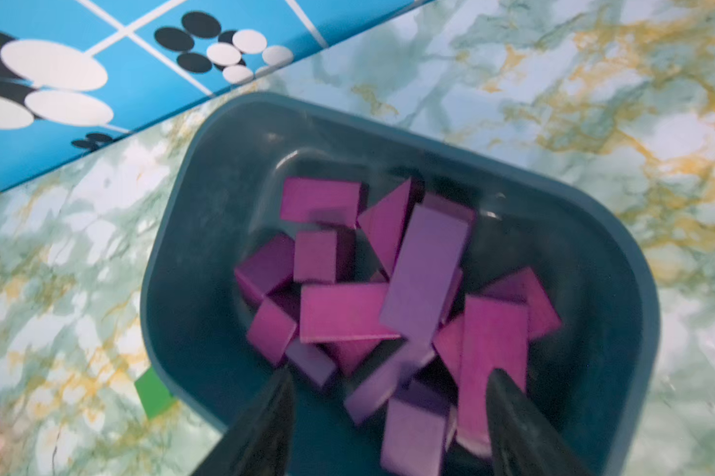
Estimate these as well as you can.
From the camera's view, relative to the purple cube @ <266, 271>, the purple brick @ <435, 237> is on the right.
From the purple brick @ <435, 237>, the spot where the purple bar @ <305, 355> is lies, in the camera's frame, 0.072 meters to the left, 0.069 meters down and 0.031 meters forward.
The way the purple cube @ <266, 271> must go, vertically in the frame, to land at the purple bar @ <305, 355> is down.
